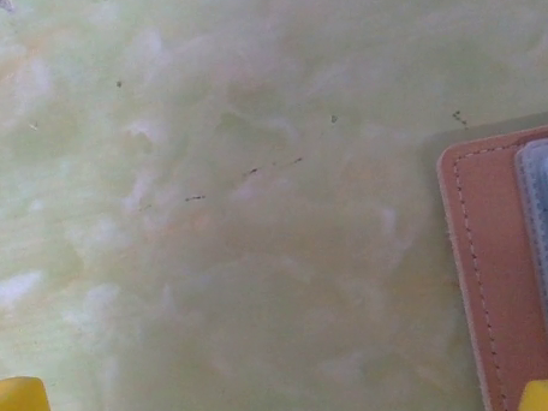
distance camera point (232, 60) 12.5 centimetres
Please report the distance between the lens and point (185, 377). 12.0 centimetres
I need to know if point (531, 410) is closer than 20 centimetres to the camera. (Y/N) Y
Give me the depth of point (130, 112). 13.2 centimetres
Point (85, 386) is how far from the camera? 12.7 centimetres
